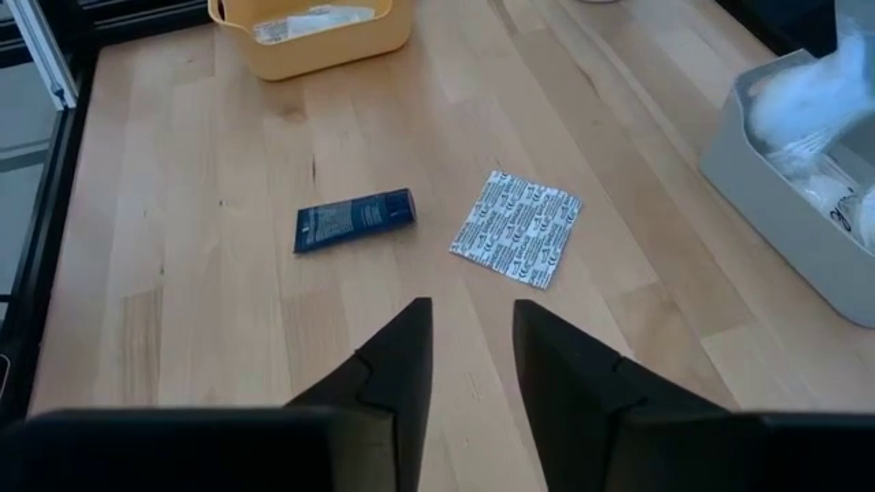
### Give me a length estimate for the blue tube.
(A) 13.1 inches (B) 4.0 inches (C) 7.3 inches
(B) 4.0 inches

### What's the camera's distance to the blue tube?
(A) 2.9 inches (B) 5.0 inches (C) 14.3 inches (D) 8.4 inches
(C) 14.3 inches

